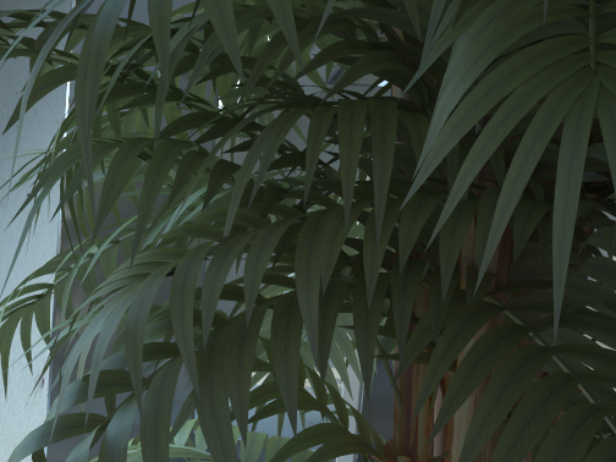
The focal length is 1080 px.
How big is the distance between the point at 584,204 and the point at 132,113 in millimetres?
432

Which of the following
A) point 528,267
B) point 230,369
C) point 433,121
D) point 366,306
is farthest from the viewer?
point 528,267

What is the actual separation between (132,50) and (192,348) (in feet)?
0.62

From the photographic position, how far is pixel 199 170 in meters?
0.58

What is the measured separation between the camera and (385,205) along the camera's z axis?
557 millimetres

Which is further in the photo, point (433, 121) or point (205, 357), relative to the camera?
point (205, 357)

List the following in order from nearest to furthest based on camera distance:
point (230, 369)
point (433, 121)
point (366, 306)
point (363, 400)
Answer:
point (433, 121) → point (230, 369) → point (366, 306) → point (363, 400)

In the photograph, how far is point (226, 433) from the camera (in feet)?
1.71

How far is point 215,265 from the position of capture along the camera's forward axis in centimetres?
52

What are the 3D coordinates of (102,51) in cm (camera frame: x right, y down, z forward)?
(-8, -7, 39)

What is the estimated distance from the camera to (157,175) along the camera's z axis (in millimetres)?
574

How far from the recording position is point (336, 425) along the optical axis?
0.71m

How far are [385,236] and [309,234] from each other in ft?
0.13

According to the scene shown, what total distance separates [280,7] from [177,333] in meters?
0.17

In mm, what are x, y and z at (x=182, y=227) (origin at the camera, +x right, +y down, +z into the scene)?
(-68, -2, 587)

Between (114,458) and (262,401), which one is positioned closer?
(114,458)

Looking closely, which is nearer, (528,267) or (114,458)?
(114,458)

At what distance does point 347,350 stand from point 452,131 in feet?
1.95

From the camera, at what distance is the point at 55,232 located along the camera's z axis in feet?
6.67

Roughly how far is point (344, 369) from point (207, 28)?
0.45 meters

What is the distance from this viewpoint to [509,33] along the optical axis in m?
0.46

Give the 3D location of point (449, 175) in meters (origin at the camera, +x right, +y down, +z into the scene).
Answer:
(0.07, -0.03, 0.58)

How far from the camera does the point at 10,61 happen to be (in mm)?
2039
